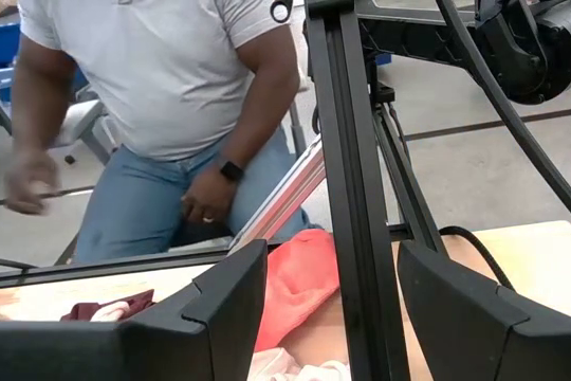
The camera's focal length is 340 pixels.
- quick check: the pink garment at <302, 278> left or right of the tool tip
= left
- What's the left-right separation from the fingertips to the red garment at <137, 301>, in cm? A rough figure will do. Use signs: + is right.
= -14
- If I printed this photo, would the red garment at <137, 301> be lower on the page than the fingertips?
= yes
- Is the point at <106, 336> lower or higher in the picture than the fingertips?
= lower
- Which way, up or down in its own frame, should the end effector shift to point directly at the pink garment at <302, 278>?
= down
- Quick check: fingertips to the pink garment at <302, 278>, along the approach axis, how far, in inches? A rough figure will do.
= 5
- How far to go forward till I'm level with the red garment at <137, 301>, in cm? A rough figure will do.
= 12
